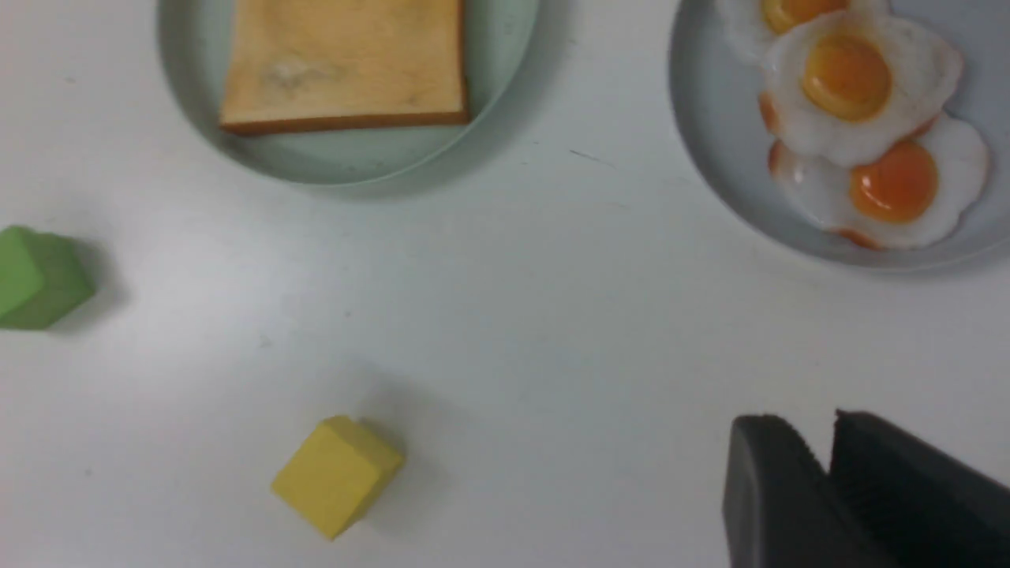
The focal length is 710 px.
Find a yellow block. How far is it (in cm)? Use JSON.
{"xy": [337, 476], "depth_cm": 30.0}
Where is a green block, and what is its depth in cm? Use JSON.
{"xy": [43, 276], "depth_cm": 32.5}
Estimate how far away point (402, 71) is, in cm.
33.3
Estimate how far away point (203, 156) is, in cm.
36.2
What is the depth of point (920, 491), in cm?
8.8
